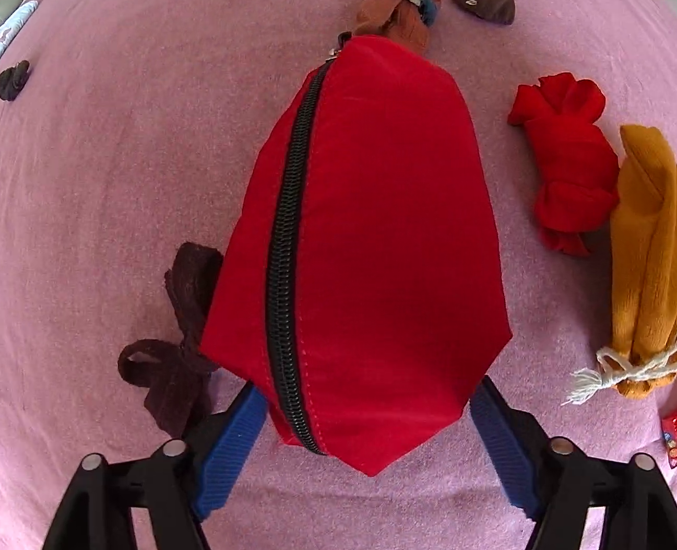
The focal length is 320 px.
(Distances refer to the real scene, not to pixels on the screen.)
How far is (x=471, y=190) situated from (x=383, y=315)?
51 mm

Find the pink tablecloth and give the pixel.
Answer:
(81, 185)

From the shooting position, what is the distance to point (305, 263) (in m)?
0.083

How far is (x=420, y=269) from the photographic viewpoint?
0.283ft

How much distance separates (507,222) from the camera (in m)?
0.138

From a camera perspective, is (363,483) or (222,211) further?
(222,211)

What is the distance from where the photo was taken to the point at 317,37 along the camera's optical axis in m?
0.160

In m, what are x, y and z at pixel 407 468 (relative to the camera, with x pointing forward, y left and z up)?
(0.126, -0.030, -0.089)

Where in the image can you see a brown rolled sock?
[400, 1]

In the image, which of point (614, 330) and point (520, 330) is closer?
point (614, 330)

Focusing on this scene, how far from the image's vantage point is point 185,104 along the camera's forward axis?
0.161 m

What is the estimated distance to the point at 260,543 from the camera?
0.409ft

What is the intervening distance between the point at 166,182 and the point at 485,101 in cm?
18.1

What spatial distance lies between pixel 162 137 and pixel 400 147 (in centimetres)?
14.9

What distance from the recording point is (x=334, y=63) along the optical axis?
0.332ft

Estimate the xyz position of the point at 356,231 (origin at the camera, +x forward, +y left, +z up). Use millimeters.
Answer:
(85, -5, 12)

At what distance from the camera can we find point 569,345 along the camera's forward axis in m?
0.127

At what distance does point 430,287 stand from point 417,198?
2.6cm

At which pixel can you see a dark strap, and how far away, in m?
(175,347), 0.135 m

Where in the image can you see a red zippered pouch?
(367, 244)

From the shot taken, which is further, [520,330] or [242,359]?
[520,330]
